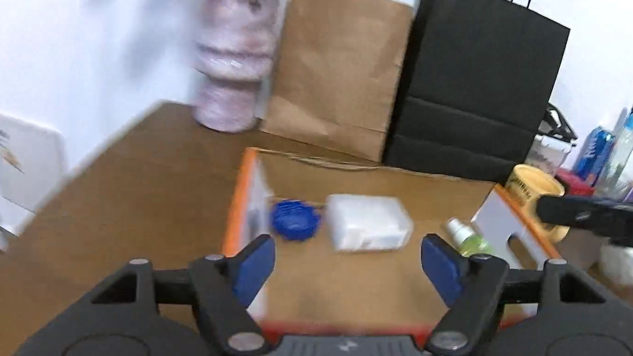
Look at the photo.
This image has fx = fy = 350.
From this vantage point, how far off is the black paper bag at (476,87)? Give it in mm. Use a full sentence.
The depth of the black paper bag at (476,87) is 524 mm.
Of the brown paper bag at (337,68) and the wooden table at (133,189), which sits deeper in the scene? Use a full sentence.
Between the brown paper bag at (337,68) and the wooden table at (133,189), the one lying at greater depth is the brown paper bag.
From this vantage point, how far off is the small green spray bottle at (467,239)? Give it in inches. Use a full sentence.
Measured from the camera, the small green spray bottle at (467,239) is 15.8 in away.
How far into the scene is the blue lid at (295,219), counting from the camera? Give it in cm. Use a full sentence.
The z-distance from the camera to the blue lid at (295,219) is 36.5 cm.
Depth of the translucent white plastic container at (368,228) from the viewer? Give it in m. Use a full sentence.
The translucent white plastic container at (368,228) sits 0.359 m from the camera.
